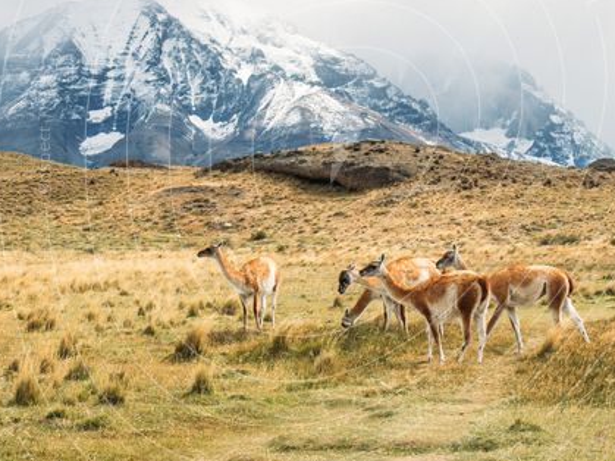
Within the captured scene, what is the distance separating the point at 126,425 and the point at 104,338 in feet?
27.1

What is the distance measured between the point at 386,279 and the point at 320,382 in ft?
10.1

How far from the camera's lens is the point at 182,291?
95.2 ft

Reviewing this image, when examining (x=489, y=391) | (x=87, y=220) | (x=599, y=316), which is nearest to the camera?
(x=489, y=391)

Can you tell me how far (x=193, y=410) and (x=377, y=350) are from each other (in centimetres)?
502

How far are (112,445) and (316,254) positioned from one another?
112 feet

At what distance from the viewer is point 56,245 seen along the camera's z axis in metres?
54.6

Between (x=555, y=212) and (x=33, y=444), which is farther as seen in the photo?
(x=555, y=212)

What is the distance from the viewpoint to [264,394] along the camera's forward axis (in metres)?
13.4

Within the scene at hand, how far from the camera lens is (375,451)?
986 cm

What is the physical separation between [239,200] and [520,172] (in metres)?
26.0

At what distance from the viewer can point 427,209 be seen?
62.1 metres

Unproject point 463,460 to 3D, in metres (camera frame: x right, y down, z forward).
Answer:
(1.74, 2.56, 9.33)

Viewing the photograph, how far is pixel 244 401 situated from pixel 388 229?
4283 centimetres

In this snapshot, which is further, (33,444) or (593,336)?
(593,336)

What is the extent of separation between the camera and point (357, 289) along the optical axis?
2688 centimetres

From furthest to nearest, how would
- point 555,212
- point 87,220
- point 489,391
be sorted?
point 87,220
point 555,212
point 489,391

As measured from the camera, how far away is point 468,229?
2005 inches

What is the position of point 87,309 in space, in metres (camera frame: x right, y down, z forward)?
(-6.26, 2.22, 24.03)

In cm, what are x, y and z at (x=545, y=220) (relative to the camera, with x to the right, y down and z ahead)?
(1494, -59, 5130)

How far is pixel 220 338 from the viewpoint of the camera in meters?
18.6
